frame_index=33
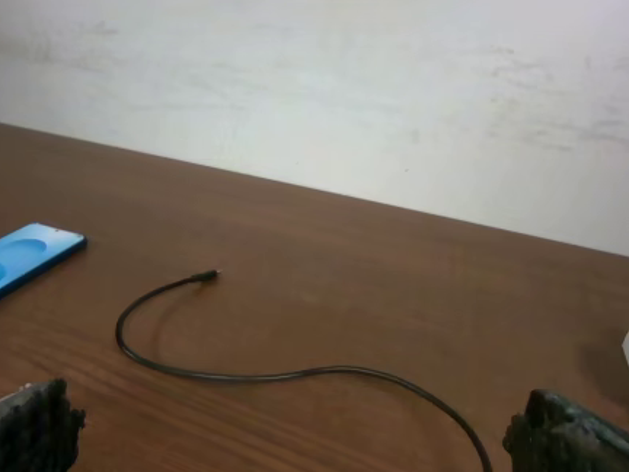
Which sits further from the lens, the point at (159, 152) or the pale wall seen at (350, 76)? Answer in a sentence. Between the pale wall seen at (350, 76) and the point at (159, 152), the one lying at greater depth is the point at (159, 152).
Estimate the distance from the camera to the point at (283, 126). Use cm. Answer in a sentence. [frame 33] The point at (283, 126) appears at a camera distance of 65.0 cm.
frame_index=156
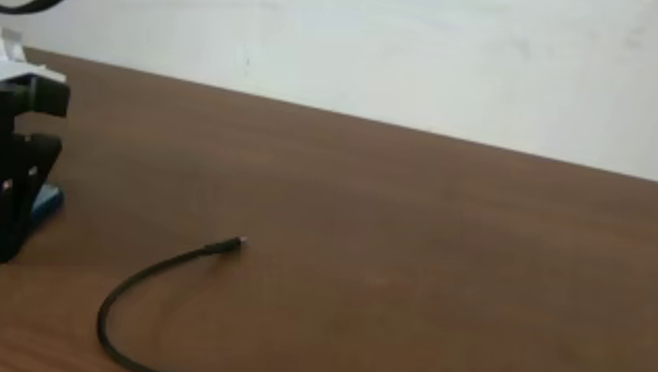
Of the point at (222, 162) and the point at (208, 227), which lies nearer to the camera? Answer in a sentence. For the point at (222, 162) versus the point at (208, 227), closer to the camera is the point at (208, 227).
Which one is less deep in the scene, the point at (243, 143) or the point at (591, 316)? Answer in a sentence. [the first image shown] Between the point at (243, 143) and the point at (591, 316), the one that comes first in depth is the point at (591, 316).
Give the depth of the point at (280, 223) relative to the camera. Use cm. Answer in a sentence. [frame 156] From the lens, the point at (280, 223) is about 48.9 cm away.
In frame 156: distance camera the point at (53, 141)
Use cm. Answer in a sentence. The depth of the point at (53, 141) is 41.4 cm.
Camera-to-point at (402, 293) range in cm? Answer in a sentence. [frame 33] The estimated depth of the point at (402, 293) from the camera is 45.8 cm.
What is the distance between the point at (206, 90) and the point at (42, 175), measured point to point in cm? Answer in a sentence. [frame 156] The actual distance between the point at (206, 90) and the point at (42, 175) is close to 31.8 cm.
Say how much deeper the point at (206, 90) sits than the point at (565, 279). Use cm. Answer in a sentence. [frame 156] The point at (206, 90) is more remote from the camera than the point at (565, 279) by 27.8 cm.
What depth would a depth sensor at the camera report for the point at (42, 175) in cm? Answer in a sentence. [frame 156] The depth at the point at (42, 175) is 42.5 cm.
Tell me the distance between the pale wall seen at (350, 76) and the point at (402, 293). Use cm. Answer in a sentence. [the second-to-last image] distance from the pale wall seen at (350, 76) to the point at (402, 293) is roughly 29.0 cm
